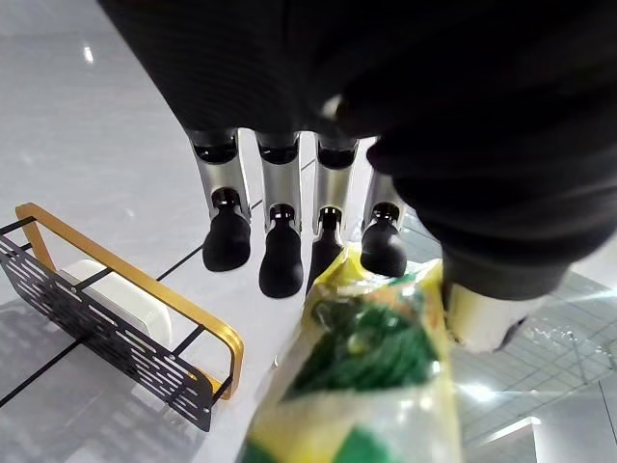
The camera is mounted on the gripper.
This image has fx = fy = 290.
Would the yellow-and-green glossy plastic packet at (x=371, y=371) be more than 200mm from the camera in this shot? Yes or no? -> No
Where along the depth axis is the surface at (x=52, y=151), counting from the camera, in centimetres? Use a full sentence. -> In camera coordinates, the surface at (x=52, y=151) has a depth of 58.7cm.
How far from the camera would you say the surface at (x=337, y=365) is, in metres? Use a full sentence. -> The estimated depth of the surface at (x=337, y=365) from the camera is 0.070m.
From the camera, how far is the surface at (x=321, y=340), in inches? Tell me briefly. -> The camera is separated from the surface at (x=321, y=340) by 3.1in.
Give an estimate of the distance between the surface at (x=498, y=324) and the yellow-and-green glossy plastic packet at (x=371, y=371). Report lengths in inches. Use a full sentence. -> The Euclidean distance from the surface at (x=498, y=324) to the yellow-and-green glossy plastic packet at (x=371, y=371) measures 1.7in.
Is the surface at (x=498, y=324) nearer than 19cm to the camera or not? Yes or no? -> Yes
